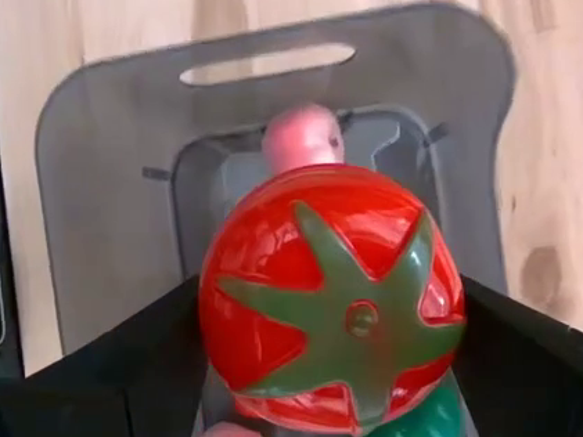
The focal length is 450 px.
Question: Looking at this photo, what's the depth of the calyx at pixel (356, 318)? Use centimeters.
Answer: approximately 7.7 centimeters

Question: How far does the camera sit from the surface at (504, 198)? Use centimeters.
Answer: approximately 19.8 centimeters

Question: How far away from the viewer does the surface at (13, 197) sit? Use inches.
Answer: approximately 8.8 inches

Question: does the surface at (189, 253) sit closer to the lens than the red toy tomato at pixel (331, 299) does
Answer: nope

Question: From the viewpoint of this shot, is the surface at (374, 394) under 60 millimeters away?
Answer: nope

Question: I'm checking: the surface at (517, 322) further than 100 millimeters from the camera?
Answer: nope

